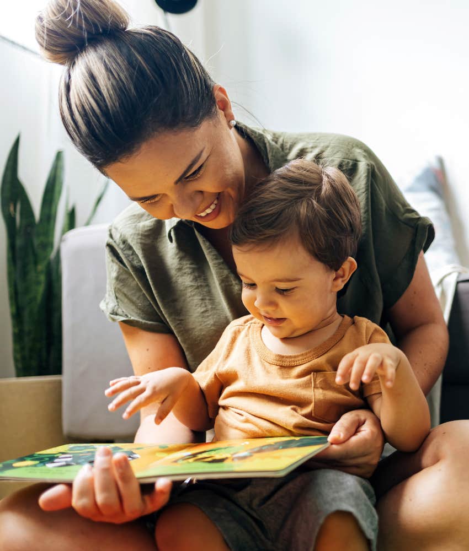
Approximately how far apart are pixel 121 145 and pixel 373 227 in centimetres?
44

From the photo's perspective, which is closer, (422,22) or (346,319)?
(346,319)

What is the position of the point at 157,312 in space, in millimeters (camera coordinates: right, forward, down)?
(-139, 1131, 67)

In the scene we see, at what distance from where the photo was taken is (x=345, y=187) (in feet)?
2.97

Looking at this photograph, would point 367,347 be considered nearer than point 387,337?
Yes

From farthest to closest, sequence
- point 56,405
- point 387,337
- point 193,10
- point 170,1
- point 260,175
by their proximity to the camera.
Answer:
point 193,10, point 170,1, point 56,405, point 260,175, point 387,337

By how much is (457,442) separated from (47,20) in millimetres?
805

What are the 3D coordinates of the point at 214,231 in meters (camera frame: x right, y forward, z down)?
(-0.04, 1.10, -0.08)

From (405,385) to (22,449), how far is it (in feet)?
3.51

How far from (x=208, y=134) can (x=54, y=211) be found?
0.98 metres

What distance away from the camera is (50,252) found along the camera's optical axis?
68.1 inches

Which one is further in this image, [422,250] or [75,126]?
[422,250]

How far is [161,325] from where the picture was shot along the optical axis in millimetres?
1121

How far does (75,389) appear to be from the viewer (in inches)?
59.1

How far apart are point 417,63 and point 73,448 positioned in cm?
184

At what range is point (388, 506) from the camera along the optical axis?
0.77m

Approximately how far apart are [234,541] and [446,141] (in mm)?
1788

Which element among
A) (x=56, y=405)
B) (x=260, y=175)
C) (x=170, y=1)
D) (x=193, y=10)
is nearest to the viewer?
(x=260, y=175)

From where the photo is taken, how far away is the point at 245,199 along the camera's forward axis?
35.9 inches

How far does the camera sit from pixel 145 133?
33.1 inches

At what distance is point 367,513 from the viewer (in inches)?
27.0

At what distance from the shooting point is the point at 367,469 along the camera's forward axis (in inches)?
30.7

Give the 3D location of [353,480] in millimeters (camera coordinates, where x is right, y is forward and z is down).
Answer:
(137, 716, 235)
